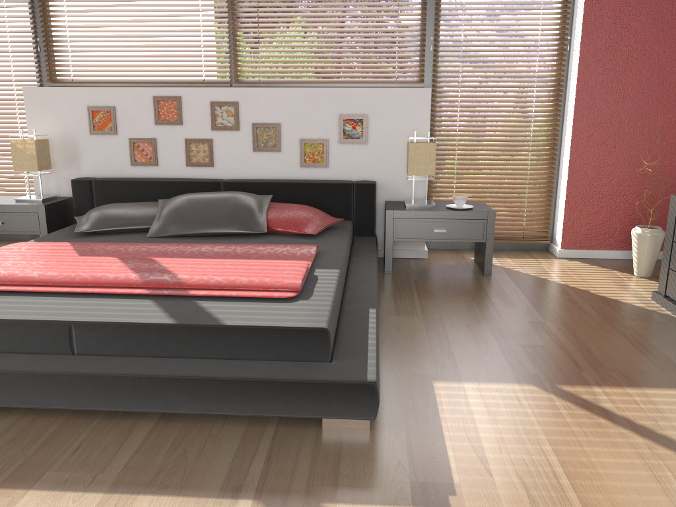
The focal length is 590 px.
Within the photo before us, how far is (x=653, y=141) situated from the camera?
4.10m

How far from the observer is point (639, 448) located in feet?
6.11

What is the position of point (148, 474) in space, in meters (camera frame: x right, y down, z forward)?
(-0.56, 0.65, 1.72)

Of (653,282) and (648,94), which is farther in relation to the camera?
(648,94)

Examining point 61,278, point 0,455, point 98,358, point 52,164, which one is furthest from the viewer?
point 52,164

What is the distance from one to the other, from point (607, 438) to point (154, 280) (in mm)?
1788

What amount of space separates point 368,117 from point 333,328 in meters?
2.30

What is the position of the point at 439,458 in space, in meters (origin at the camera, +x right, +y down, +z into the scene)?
(0.31, 0.63, 1.80)

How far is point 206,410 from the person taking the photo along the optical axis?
1.95 metres

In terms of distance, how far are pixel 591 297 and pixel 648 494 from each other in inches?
74.7

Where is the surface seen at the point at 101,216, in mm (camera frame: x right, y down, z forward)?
(-1440, -227, 3561)

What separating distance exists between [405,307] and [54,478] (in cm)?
195

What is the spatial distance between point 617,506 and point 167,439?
1.35 metres

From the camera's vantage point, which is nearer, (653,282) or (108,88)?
(653,282)

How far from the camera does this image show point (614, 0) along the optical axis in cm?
390

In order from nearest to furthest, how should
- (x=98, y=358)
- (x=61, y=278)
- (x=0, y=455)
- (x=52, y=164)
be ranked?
(x=0, y=455) → (x=98, y=358) → (x=61, y=278) → (x=52, y=164)

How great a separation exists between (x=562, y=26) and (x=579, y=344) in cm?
256

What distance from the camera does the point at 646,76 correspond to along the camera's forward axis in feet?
13.1

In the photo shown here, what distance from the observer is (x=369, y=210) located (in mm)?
4043

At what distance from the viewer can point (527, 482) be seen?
1.69 m

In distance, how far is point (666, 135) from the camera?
408cm

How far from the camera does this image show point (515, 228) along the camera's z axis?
14.7 feet

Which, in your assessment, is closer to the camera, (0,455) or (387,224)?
(0,455)
